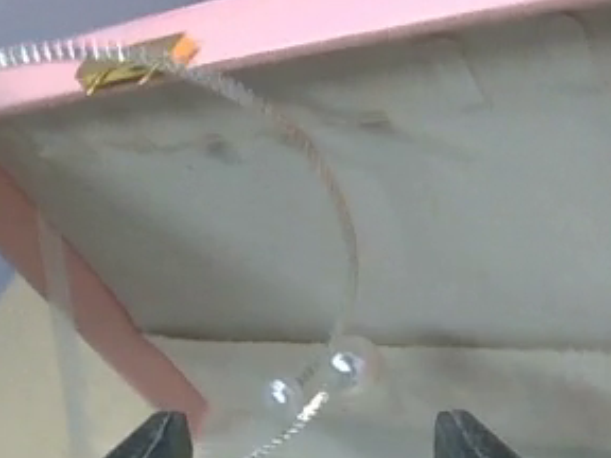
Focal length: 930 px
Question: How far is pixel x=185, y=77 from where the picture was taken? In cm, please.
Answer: About 20.3 cm

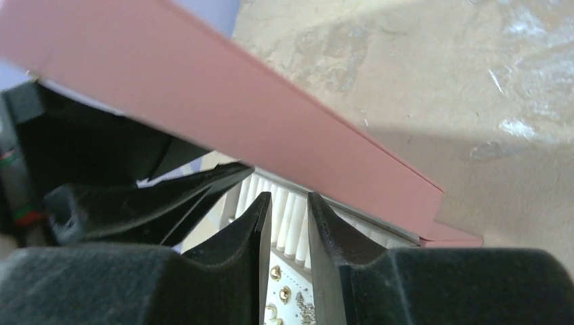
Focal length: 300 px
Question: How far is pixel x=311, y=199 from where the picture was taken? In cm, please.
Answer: About 13.1 cm

